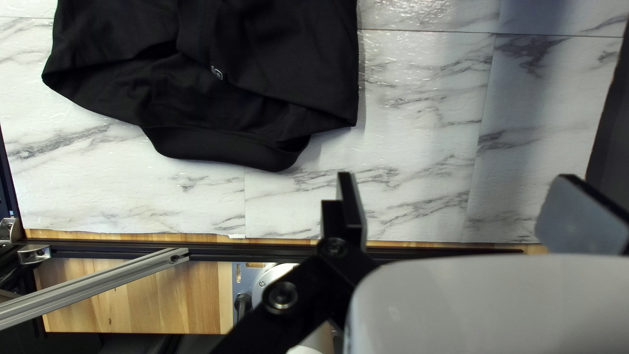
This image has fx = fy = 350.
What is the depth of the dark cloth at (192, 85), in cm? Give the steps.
Physical size ~ 35.9 cm
Endpoints: (48, 85), (357, 85)
Size in the image = 357 - 48 = 309 px
Depth = focal length * physical size / size in the image = 350 * 35.9 / 309 = 40.7 cm
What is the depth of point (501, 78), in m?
0.430
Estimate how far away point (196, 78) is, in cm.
40.7
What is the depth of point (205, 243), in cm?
48.7
